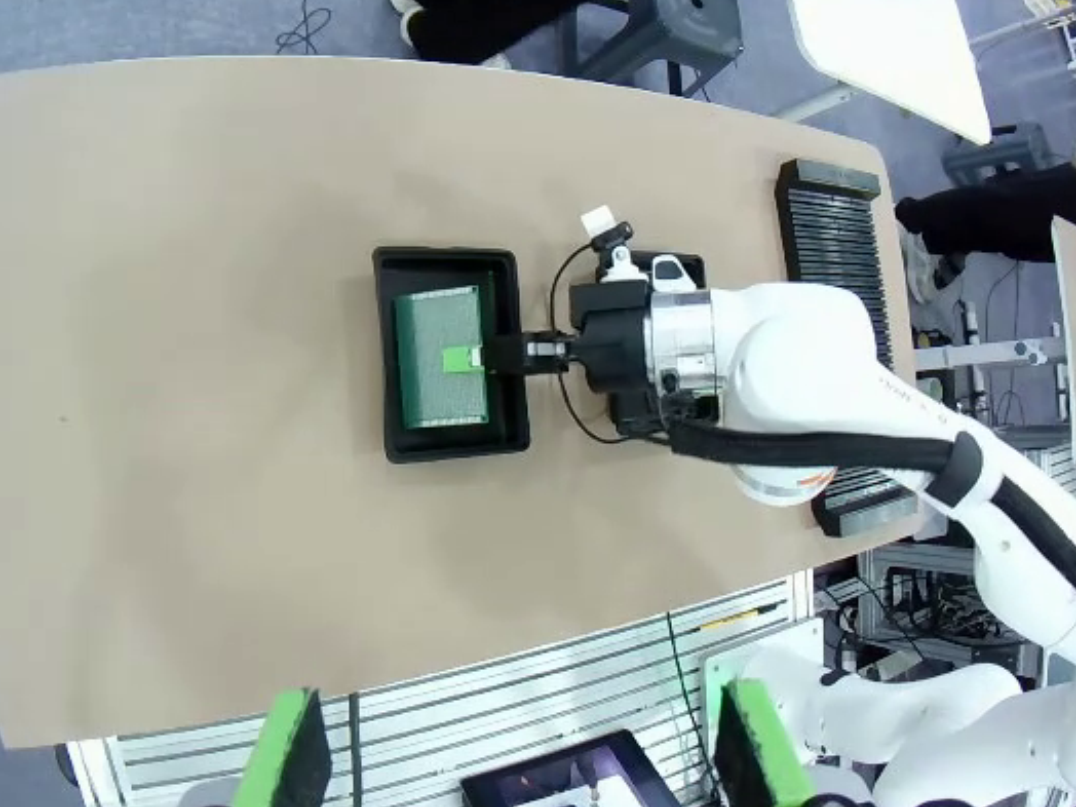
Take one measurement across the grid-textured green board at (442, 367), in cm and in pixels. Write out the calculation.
True size: about 11.7 cm
Edge pixels: (437, 290), (447, 423)
Apparent size = sqrt((447 - 437)^2 + (423 - 290)^2) = 133 px
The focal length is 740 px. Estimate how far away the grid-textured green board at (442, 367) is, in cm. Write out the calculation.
Distance = focal length * true size / apparent size = 740 * 11.7 / 133 = 65.1 cm
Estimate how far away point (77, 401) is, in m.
0.533
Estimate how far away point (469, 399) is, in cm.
64.6
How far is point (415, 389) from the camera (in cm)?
64.6
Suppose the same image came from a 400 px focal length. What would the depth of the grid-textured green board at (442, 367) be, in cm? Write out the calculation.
Distance = focal length * true size / apparent size = 400 * 11.7 / 133 = 35.2 cm
